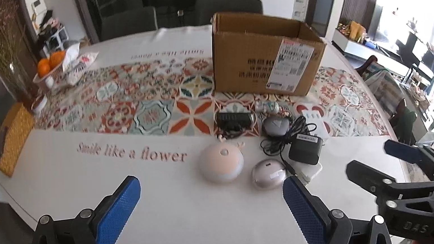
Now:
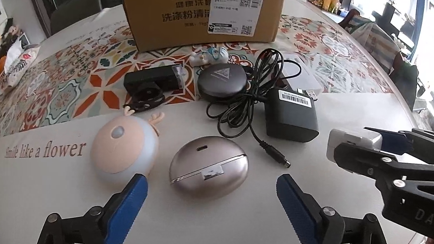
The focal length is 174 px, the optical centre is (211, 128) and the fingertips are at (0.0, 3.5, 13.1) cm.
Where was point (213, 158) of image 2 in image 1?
[274, 169]
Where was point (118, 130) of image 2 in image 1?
[224, 151]
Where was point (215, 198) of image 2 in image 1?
[271, 189]
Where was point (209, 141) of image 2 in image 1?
[271, 161]
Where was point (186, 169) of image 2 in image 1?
[260, 175]
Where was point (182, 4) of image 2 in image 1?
[254, 68]
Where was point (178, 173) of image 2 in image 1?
[256, 177]
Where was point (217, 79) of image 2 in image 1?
[273, 126]
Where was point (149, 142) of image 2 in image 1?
[241, 159]
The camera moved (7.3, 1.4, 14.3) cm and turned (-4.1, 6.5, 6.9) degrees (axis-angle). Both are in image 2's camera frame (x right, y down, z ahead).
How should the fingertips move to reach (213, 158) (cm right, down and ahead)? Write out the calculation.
In image 1: (274, 169)
Lens distortion: too large to triangulate
Depth by eye ≈ 12.6 cm
Right of the camera = (x − centre x) × depth / focal length = (213 − 211) × 12.6 / 174 = 0.1 cm
Down from the camera = (y − centre y) × depth / focal length = (158 − 128) × 12.6 / 174 = 2.2 cm
From the fingertips = (right, down, depth) − fingertips = (0.1, 2.2, 12.6) − (0.0, 3.5, 13.1) = (0.1, -1.3, -0.5) cm
Between the fingers? maybe
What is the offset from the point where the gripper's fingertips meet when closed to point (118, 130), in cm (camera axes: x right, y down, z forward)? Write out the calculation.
In image 1: (224, 151)
Lens distortion: too large to triangulate
Depth by eye ≈ 13.5 cm
Right of the camera ≈ -8.0 cm
Down from the camera ≈ 0.2 cm
From the fingertips = (right, down, depth) − fingertips = (-8.0, 0.2, 13.5) − (0.0, 3.5, 13.1) = (-8.0, -3.3, 0.4) cm
Between the fingers? no
